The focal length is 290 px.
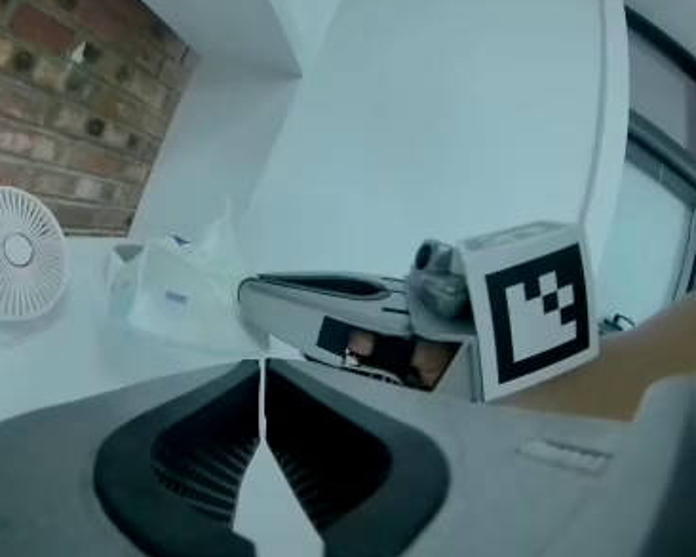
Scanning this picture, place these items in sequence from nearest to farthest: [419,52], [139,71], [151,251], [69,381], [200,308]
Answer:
[151,251]
[200,308]
[69,381]
[139,71]
[419,52]

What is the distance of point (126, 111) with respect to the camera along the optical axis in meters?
0.382

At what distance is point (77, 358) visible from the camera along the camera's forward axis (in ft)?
0.878

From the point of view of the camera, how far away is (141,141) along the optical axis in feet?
1.508

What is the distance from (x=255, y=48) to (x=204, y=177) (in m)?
0.253

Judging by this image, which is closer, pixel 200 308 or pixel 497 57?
pixel 200 308

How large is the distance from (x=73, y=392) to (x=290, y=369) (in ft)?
1.099

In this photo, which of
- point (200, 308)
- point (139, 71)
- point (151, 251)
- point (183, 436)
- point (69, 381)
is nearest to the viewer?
point (183, 436)

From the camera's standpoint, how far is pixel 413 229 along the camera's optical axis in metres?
0.639

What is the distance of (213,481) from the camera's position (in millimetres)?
81

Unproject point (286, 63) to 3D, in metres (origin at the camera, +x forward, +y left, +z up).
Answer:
(0.394, 0.087, 0.362)

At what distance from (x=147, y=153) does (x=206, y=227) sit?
259 millimetres

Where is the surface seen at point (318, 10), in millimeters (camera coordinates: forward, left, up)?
(386, 22, 479)

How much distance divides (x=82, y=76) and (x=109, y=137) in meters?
0.136

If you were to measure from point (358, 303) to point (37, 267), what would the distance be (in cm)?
33.8

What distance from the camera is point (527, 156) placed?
688 millimetres

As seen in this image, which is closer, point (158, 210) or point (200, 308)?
point (200, 308)

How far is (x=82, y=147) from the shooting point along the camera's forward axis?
0.331 metres

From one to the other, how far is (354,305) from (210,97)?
1.719 ft

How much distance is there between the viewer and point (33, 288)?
192mm

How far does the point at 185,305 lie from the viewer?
0.470 ft

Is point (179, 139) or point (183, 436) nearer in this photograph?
point (183, 436)

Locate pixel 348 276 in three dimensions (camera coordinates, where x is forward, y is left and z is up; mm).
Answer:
(210, -1, 1)
